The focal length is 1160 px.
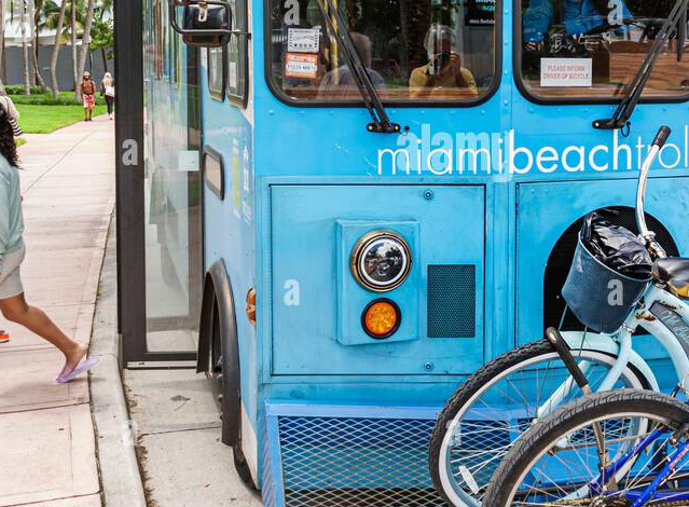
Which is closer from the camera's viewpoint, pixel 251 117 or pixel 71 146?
pixel 251 117

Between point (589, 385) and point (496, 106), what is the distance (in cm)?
107

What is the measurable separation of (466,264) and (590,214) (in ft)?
1.59

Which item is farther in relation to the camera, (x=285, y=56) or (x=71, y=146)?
(x=71, y=146)

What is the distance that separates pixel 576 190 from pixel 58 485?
2653mm

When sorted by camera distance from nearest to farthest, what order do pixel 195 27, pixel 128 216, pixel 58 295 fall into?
pixel 195 27, pixel 128 216, pixel 58 295

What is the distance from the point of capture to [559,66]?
4177mm

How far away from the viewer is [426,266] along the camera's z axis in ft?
13.8

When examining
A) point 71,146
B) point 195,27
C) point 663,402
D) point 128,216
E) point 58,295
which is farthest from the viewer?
point 71,146

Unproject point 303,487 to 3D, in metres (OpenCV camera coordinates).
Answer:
(-0.14, 0.79, 4.04)

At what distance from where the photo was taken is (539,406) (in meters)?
3.95

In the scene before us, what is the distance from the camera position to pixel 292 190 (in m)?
4.15

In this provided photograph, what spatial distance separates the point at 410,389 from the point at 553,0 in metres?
1.52

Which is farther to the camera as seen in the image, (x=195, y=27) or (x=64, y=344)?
(x=64, y=344)

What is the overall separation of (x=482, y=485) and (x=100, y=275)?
7.01 meters

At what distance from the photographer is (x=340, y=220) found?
13.7ft

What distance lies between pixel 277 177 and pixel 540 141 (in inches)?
37.7

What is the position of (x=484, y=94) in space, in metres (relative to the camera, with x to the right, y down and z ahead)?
(0.50, -0.57, 4.13)

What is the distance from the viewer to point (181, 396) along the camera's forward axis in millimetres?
6823

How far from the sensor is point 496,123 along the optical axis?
4.15 meters

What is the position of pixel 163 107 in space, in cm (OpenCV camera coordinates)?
(-108, -88, 706)

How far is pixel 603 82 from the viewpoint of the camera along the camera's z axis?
4.21 m

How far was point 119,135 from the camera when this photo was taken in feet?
20.2
